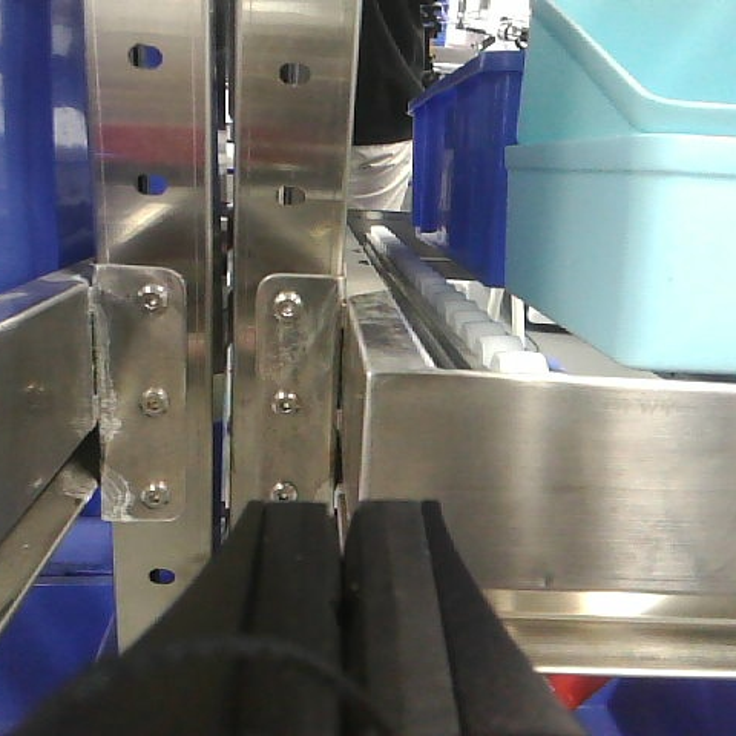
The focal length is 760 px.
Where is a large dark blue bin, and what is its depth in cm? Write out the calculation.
Pixel: (466, 114)
Endpoints: (451, 256), (468, 63)
Size in pixels = sqrt((468 - 451)^2 + (256 - 63)^2) = 194 px
Actual size: about 16.3 cm
Distance = focal length * actual size / size in pixels = 760 * 16.3 / 194 = 63.9 cm
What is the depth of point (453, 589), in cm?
9.0
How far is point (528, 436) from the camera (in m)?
0.24
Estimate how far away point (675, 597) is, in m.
0.25
